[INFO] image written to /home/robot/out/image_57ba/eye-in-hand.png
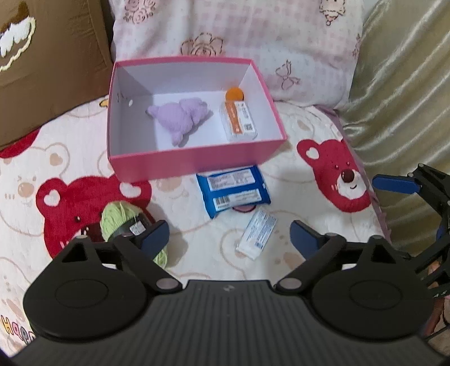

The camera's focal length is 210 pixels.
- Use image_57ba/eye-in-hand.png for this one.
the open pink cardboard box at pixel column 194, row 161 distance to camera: 33.4 cm
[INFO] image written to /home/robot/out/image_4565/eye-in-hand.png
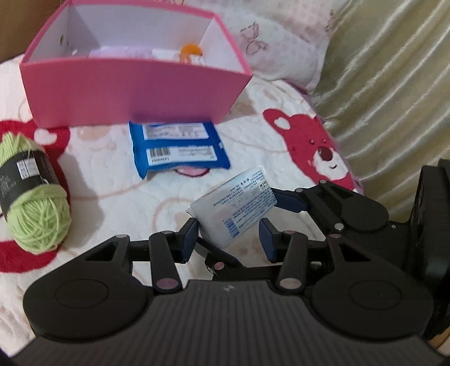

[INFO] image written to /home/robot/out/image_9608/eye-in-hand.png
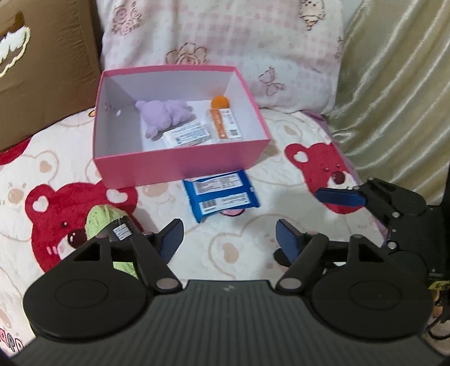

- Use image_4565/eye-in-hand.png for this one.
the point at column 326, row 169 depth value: 39.5 cm
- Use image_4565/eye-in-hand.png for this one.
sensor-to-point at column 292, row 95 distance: 48.5 cm
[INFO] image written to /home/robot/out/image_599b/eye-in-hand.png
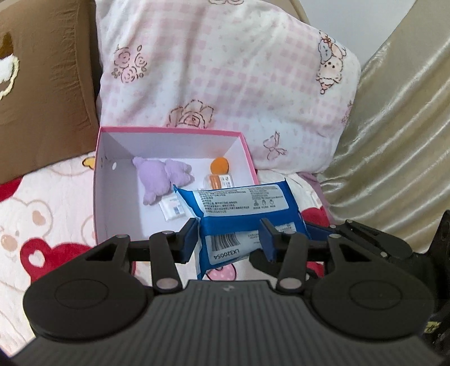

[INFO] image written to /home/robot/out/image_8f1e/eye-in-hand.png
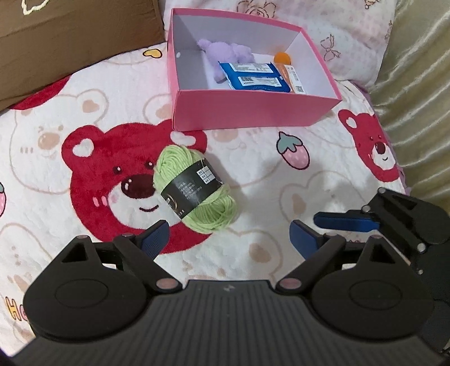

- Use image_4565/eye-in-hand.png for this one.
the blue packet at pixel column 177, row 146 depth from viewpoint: 25.3 cm
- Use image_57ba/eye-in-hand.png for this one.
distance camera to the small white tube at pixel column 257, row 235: 35.5 cm
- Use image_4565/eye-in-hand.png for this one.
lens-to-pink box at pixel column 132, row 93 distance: 21.4 cm
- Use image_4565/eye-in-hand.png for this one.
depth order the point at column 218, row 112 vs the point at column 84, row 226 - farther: the point at column 218, row 112
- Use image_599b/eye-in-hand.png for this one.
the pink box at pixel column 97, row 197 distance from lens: 28.4 cm
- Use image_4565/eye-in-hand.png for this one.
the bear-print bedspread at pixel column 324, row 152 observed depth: 41.7 cm
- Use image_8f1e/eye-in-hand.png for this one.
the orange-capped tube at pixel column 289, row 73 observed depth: 40.3 cm
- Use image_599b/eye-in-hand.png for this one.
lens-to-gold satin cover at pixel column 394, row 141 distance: 62.8 cm
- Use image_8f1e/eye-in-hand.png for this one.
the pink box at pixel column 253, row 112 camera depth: 31.9 cm
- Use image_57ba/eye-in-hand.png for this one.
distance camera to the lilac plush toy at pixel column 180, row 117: 38.5 cm
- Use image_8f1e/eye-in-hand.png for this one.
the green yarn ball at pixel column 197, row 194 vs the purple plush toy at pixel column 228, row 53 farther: the purple plush toy
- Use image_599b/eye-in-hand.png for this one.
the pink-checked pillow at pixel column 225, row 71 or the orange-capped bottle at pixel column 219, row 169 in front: the pink-checked pillow
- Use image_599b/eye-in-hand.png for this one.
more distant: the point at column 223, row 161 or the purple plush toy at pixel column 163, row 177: the point at column 223, row 161
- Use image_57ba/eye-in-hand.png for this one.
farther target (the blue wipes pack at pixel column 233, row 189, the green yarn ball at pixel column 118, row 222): the blue wipes pack
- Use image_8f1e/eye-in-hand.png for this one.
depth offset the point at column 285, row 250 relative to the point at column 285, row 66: -9.5 cm
